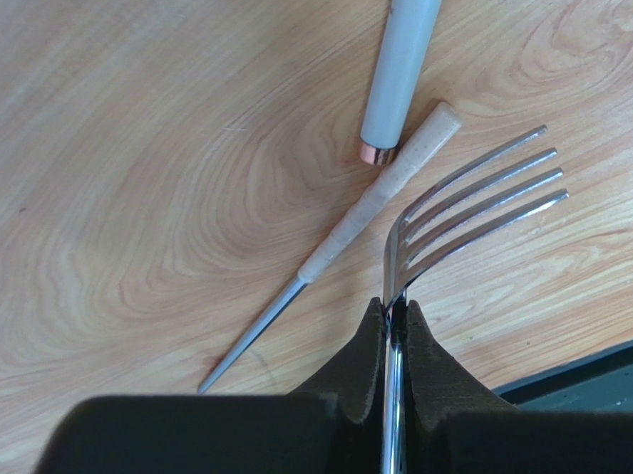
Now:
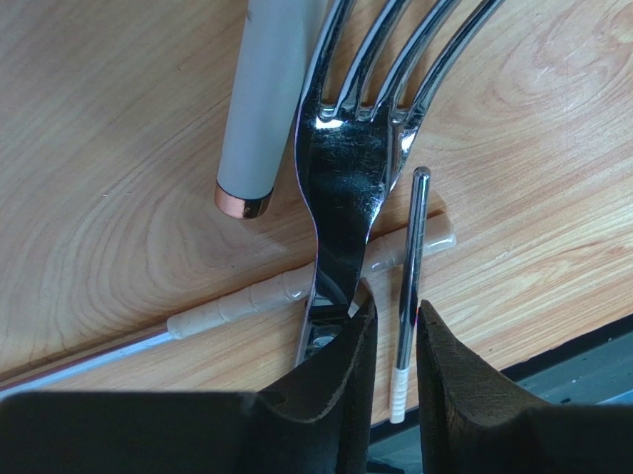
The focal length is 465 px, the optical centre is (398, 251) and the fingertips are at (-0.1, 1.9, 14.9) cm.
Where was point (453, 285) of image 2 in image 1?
[489, 258]
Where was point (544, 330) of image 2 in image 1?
[582, 329]
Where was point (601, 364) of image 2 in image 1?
out of view
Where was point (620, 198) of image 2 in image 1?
out of view
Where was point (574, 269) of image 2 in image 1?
[606, 258]
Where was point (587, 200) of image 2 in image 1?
[611, 181]
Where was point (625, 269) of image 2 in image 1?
out of view
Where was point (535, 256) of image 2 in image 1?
[566, 236]
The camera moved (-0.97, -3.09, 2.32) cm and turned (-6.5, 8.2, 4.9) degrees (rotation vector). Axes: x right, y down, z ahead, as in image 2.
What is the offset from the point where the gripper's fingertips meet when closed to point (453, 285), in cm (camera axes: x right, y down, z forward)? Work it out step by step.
In image 1: (489, 258)
Lens distortion: small
Without the rotation = (489, 258) rotated by (6.5, -8.2, -4.9) degrees = (420, 201)
Shift in y = 201 - 285 = -84 px
Pixels from centre = 201 - 251 = -50 px
Depth = (focal length * move down - pixels from centre * move ahead) / shift = (465 * (-3.09) - (-50) * 2.32) / (-84) = (-1436.85 - (-116)) / (-84) = -1320.85 / (-84) = 15.7 cm
Right of the camera = (x - centre x) * depth / focal length = (453 - 398) * 15.7 / 465 = 1.9 cm
Down from the camera = (y - centre y) * depth / focal length = (285 - 251) * 15.7 / 465 = 1.1 cm
From the fingertips = (right, down, depth) - fingertips = (1.9, 1.1, 15.7) - (-0.1, 1.9, 14.9) = (2.0, -0.8, 0.8) cm
Would the fingertips close on that exact spot? maybe
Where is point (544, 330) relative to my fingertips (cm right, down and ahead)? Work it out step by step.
In image 1: (582, 329)
Lens distortion: small
Without the rotation = (582, 329) rotated by (6.5, -8.2, -4.9) degrees = (511, 261)
Shift in y = 261 - 330 = -69 px
Pixels from centre = 261 - 251 = 10 px
Depth = (focal length * move down - pixels from centre * move ahead) / shift = (465 * (-3.09) - 10 * 2.32) / (-69) = (-1436.85 - 23.2) / (-69) = -1460.05 / (-69) = 21.2 cm
Right of the camera = (x - centre x) * depth / focal length = (544 - 398) * 21.2 / 465 = 6.7 cm
Down from the camera = (y - centre y) * depth / focal length = (330 - 251) * 21.2 / 465 = 3.6 cm
From the fingertips = (right, down, depth) - fingertips = (6.7, 3.6, 21.2) - (-0.1, 1.9, 14.9) = (6.8, 1.7, 6.3) cm
Would the fingertips close on that exact spot? no
